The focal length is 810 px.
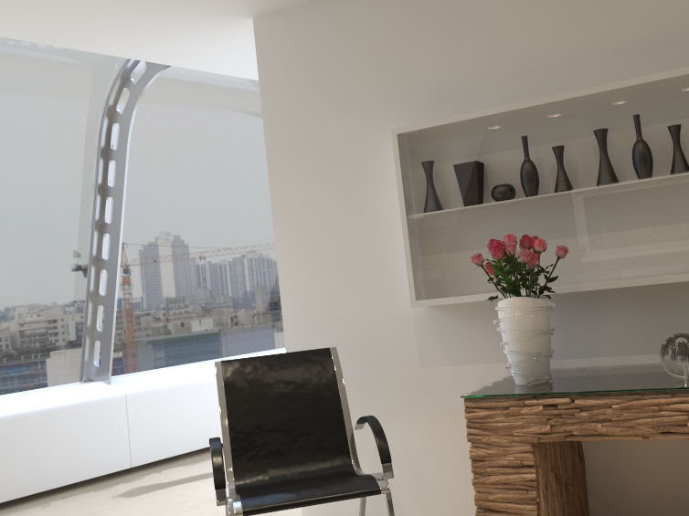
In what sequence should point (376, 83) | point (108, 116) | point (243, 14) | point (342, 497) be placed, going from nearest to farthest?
point (342, 497), point (376, 83), point (243, 14), point (108, 116)

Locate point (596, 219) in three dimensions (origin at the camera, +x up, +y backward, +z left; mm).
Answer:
(174, -3656, -1143)

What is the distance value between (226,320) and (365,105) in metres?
3.91

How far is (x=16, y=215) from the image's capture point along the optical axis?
610 cm

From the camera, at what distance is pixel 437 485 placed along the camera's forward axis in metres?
4.23

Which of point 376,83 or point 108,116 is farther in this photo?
point 108,116

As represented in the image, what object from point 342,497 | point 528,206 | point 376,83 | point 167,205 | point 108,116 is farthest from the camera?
point 167,205

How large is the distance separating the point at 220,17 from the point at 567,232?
2384mm

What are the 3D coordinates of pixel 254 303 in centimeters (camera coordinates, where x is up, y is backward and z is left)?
(-45, -806, 89)

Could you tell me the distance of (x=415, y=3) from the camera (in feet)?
14.0

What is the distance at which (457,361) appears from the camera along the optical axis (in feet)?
13.7

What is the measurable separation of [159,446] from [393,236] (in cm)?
334

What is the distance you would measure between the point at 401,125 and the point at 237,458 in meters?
1.89

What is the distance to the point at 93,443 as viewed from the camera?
6233 mm

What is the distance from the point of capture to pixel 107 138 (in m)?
6.50

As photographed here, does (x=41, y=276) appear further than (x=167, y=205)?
No

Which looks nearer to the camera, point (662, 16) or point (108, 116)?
point (662, 16)

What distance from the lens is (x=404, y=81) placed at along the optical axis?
4292 millimetres

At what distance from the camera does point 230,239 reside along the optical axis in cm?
769

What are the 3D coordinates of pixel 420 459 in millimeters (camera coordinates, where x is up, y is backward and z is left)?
(-1053, -4276, -399)

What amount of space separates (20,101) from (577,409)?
15.2ft

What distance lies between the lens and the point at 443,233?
402cm

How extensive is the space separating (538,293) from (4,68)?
4159 millimetres
